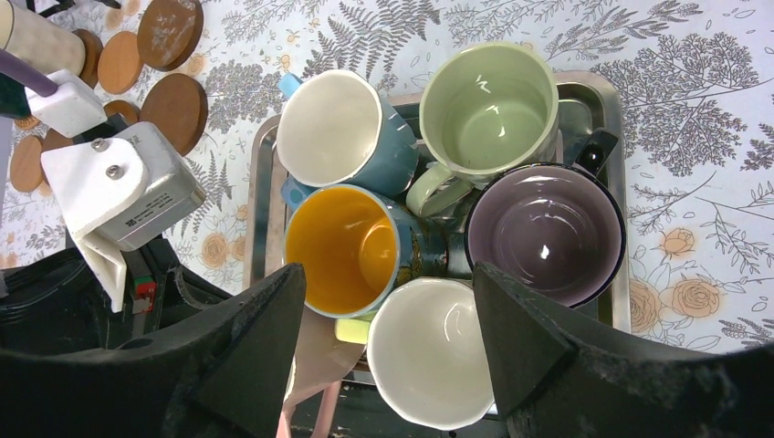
Would turning the camera left reduce the error in centring the mauve mug seen at [544, 227]?
Answer:
No
If this photo were rotated 180 degrees, which would then sit nearer the top edge, the mauve mug seen at [544, 227] or the pale green mug seen at [490, 98]?
Answer:
The mauve mug
If you spun the picture half a turn, which of the mauve mug seen at [544, 227] or the pale green mug seen at [490, 98] would sit lower in the frame?
Answer:
The pale green mug
